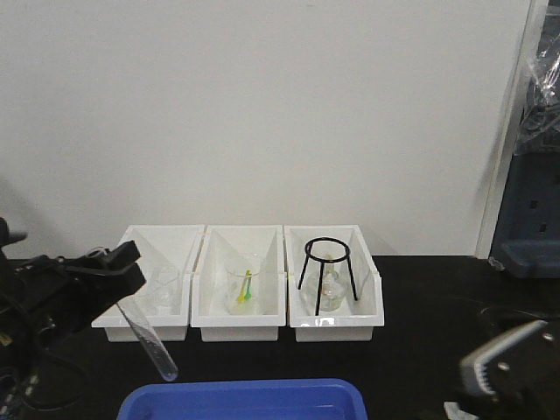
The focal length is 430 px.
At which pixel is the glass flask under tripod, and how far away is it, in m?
(325, 290), 0.814 m
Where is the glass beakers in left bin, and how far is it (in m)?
(165, 274), 0.903 m
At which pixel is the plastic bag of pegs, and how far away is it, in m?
(537, 134), 0.781 m
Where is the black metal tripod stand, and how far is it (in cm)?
(308, 247), 88.5 cm
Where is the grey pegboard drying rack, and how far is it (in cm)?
(525, 240), 94.4 cm
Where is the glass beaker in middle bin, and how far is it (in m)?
(237, 270), 0.905 m
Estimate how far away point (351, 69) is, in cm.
82.1
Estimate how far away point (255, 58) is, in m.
0.810
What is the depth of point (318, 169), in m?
0.902
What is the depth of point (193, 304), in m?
0.712
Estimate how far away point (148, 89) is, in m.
0.836
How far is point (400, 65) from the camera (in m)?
0.824
